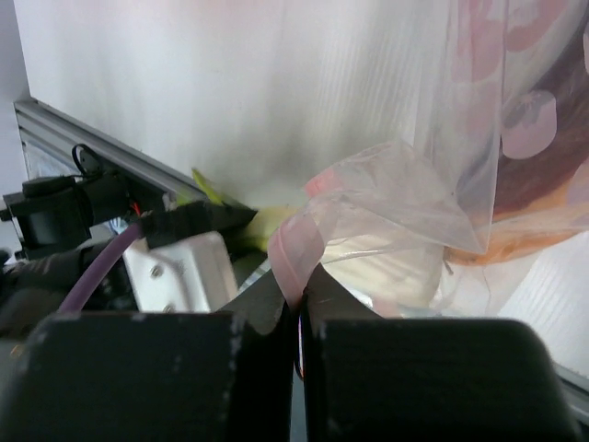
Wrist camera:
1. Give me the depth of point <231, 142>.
It's 37.6 cm away.
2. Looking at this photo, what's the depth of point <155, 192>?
It's roughly 45.8 cm from the lens.
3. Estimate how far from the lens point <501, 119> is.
Roughly 26.0 cm.
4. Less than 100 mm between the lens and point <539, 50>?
No
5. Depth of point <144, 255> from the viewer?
Somewhere near 18.6 cm.
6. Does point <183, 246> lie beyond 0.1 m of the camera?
Yes
